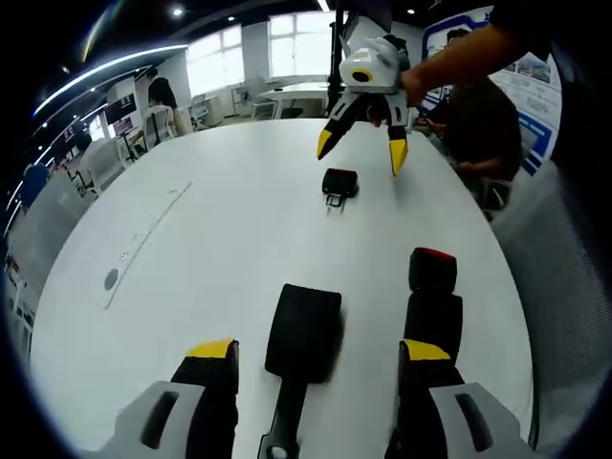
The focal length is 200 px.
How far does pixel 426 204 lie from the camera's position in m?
0.282

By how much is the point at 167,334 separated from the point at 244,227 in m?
0.165

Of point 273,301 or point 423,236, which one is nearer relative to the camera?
point 273,301

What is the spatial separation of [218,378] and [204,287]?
0.153 meters

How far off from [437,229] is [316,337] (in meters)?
0.221

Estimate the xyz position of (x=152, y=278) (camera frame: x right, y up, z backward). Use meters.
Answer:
(-0.214, -0.044, -0.201)

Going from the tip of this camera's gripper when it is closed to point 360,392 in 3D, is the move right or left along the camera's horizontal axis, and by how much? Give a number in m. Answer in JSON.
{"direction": "right", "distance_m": 0.033}

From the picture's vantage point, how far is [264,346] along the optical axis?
15.7 cm

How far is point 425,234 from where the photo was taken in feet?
0.786

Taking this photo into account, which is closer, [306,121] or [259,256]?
[259,256]

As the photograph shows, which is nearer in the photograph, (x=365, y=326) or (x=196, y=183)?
(x=365, y=326)

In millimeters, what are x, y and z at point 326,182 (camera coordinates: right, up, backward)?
(16, 90, -280)

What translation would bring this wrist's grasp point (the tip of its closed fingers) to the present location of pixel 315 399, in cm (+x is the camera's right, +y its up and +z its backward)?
(-0.4, -6.4, -1.2)

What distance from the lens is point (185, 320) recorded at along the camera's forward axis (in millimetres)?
169

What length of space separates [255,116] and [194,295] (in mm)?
2374

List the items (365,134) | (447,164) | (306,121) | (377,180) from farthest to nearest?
(306,121) → (365,134) → (447,164) → (377,180)

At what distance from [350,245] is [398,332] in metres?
0.111

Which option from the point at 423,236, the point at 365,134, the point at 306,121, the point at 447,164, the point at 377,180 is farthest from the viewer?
the point at 306,121

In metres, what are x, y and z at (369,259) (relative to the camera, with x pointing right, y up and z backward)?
(0.060, -0.016, -0.216)

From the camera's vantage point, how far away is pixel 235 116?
3.754m

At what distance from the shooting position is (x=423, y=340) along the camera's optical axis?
0.429ft

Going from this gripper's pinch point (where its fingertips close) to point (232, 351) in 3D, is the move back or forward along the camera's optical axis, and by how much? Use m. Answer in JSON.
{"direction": "back", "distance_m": 0.028}

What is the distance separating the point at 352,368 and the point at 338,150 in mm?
407

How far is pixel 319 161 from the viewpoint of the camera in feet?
1.216

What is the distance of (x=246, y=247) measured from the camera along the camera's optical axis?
232mm

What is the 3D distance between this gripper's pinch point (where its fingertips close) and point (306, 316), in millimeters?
33

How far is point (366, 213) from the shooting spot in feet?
0.873
